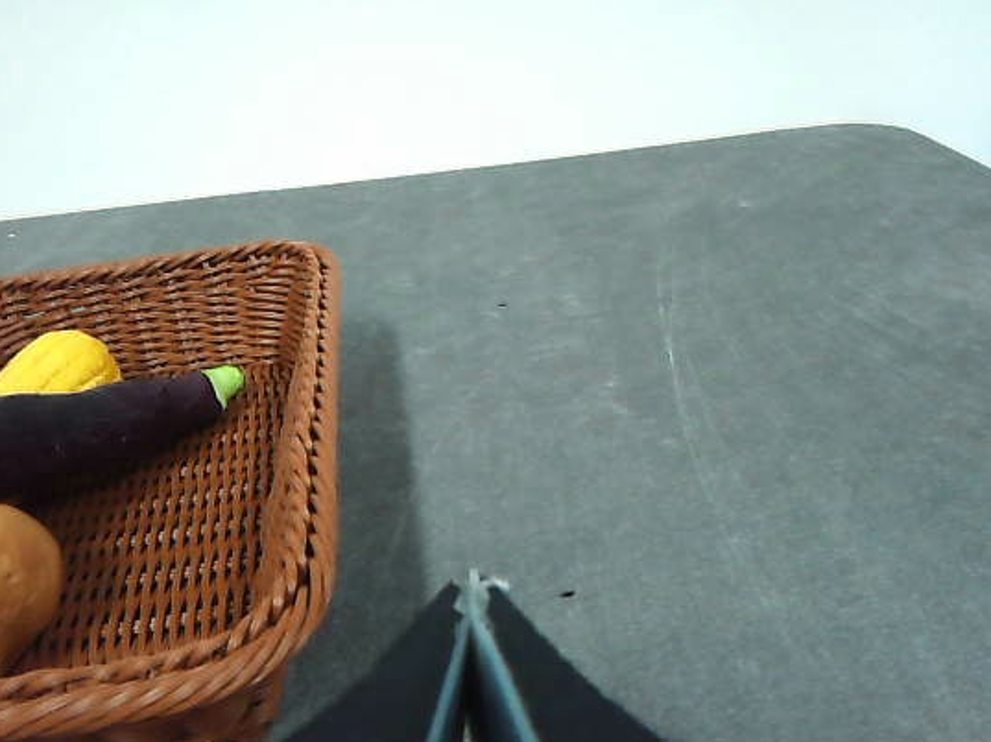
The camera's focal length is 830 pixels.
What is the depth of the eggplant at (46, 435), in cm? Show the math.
Physical size ≈ 3.9 cm
Edges: (43, 394), (53, 500)
Size in pixels = √((53 − 43)² + (500 − 394)²) = 106 px
Distance from the camera = focal length × physical size / size in pixels = 830 × 3.9 / 106 = 30.5 cm
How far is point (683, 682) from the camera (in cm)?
25.8
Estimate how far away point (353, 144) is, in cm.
68.1
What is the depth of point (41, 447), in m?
0.293
